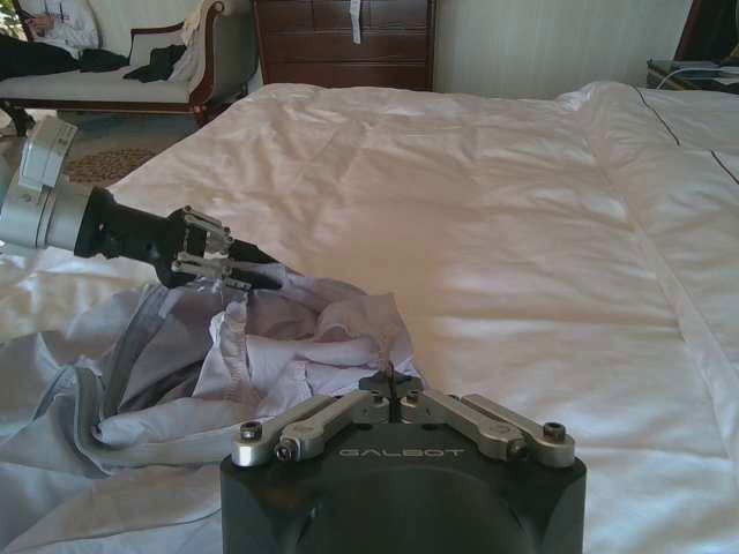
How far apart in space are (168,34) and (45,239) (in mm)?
3716

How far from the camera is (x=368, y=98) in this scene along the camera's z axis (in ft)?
4.959

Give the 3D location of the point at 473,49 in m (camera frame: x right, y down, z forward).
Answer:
(0.777, -1.642, 3.191)

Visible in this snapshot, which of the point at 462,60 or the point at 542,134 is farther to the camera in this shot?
the point at 462,60

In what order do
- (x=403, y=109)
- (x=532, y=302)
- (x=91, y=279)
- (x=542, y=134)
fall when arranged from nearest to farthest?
(x=532, y=302) → (x=91, y=279) → (x=542, y=134) → (x=403, y=109)

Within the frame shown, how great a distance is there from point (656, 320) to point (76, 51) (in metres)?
4.315

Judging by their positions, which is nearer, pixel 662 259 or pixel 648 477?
pixel 648 477

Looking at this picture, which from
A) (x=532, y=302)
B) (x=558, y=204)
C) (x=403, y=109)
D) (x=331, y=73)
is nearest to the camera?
(x=532, y=302)

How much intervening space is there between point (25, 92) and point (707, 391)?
13.687ft

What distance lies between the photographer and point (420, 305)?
24.02 inches

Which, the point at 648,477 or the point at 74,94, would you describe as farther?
the point at 74,94

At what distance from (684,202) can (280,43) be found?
2853 mm

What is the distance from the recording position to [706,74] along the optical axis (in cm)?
177.3

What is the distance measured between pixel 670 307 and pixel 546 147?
0.633m

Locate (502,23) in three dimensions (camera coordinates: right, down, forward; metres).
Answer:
(0.947, -1.758, 3.072)

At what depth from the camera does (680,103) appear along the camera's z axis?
119.3 centimetres

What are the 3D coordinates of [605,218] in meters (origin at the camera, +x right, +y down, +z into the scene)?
(0.413, -0.105, 0.770)

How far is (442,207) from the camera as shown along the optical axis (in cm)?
83.0

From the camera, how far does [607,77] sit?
3131 mm

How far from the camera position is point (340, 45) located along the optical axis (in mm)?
2884

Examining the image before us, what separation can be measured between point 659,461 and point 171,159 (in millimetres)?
1073

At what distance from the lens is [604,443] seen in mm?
418

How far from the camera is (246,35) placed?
312.5 centimetres
